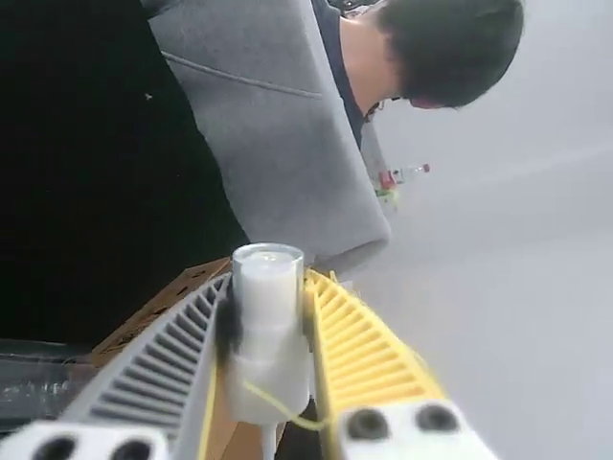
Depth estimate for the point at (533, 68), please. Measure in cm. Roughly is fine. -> 160
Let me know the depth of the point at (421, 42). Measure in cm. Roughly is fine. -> 54
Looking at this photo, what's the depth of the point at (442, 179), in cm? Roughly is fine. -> 176
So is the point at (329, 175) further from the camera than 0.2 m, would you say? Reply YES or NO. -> YES
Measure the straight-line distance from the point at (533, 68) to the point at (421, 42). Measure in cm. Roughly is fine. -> 133
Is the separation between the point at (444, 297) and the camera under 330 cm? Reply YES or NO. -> YES
